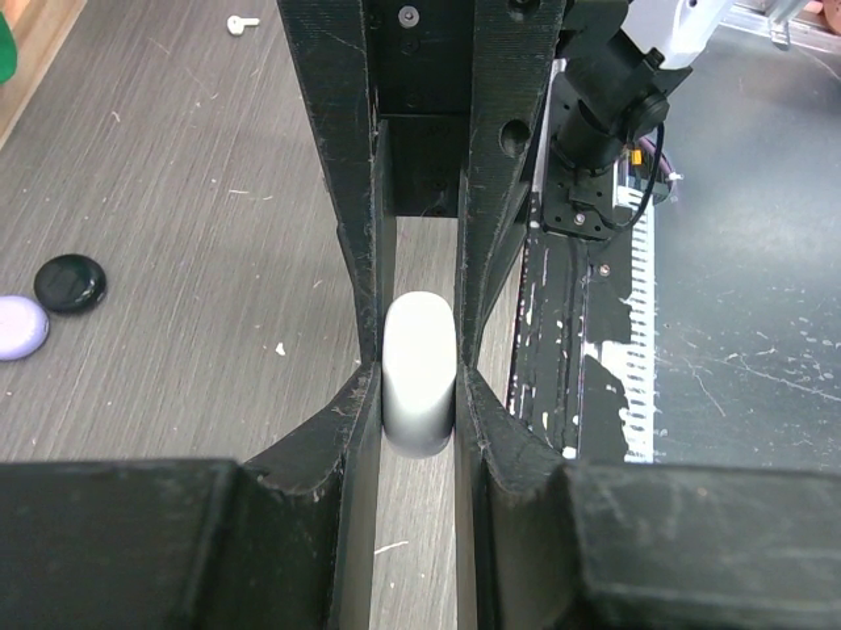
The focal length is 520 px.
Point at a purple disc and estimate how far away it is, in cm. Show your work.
Location: (24, 322)
Edges: (24, 297), (24, 356)
Size in the image = 356 − 297 = 59 px
Actual size ≈ 4.4 cm
Depth = focal length × actual size ÷ size in the image = 520 × 4.4 ÷ 59 = 38.8 cm
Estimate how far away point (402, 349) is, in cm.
13.4
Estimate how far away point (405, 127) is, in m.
0.171
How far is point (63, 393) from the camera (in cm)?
38.0
